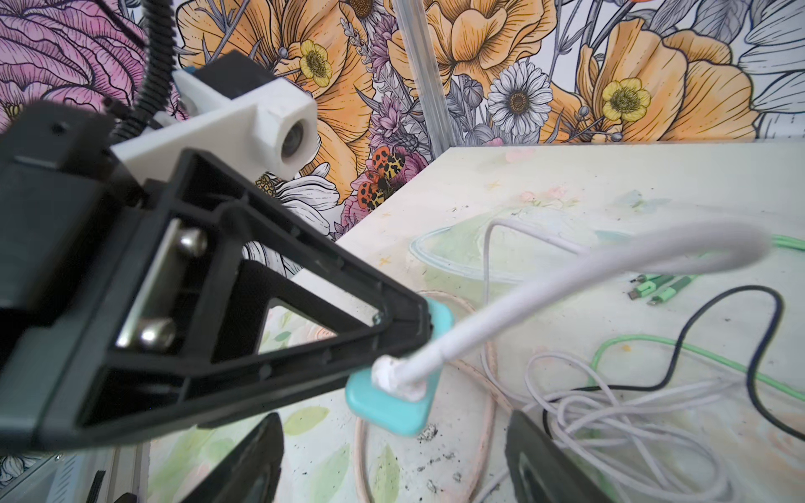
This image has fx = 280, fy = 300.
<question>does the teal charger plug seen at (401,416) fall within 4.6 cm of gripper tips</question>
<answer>yes</answer>
